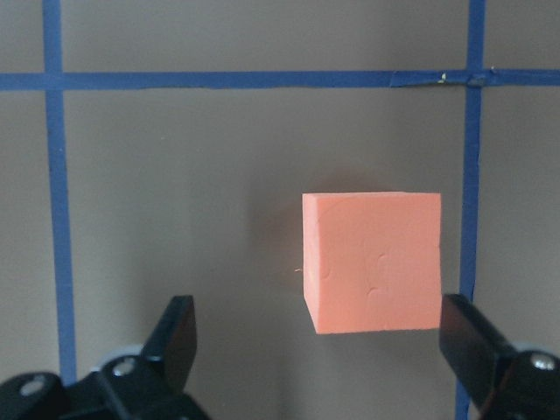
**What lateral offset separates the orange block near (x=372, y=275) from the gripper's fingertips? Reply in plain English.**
The left/right gap between the gripper fingers and the orange block near (x=372, y=275) measures 2.6 centimetres to the right.

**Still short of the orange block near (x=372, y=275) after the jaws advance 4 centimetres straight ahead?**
no

